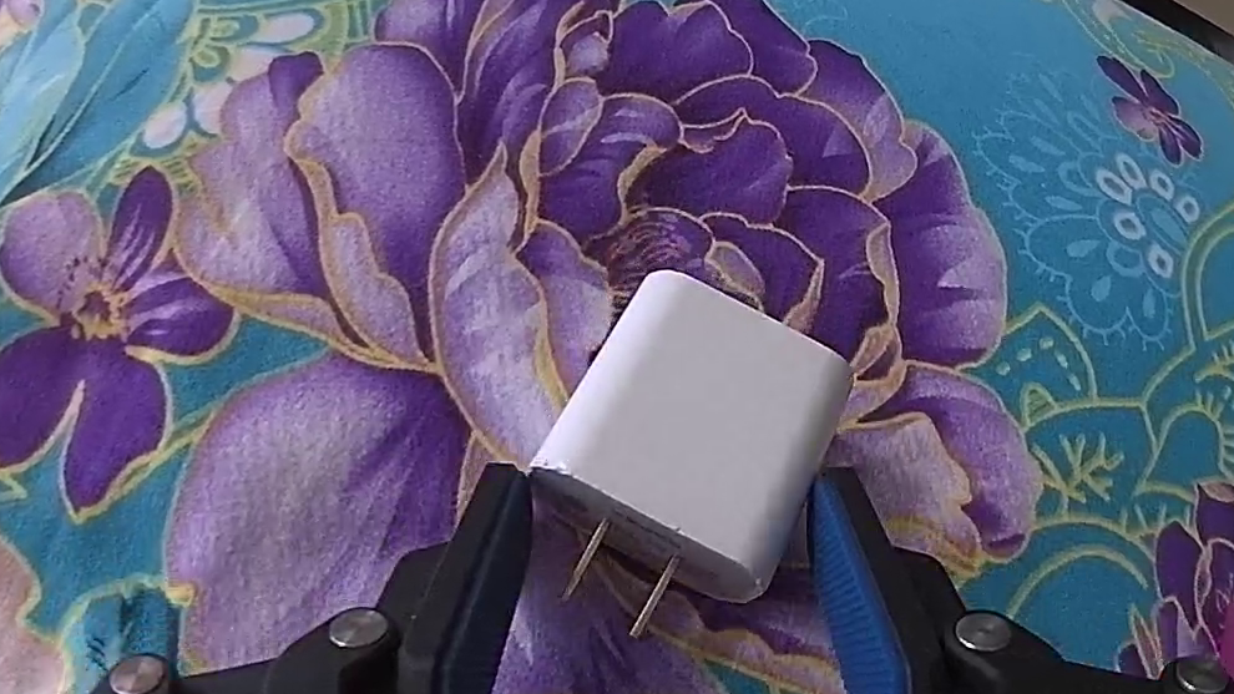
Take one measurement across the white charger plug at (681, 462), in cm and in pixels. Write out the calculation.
Real span: about 4.1 cm
Edges: (570, 398), (797, 530)
Apparent span = sqrt((797 - 570)^2 + (530 - 398)^2) = 263 px
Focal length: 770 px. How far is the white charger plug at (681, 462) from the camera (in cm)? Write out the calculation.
Distance = focal length * real span / apparent span = 770 * 4.1 / 263 = 12.0 cm
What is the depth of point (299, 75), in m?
0.170
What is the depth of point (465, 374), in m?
0.140
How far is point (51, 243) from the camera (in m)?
0.129
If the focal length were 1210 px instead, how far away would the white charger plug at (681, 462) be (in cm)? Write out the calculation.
Distance = focal length * real span / apparent span = 1210 * 4.1 / 263 = 18.9 cm
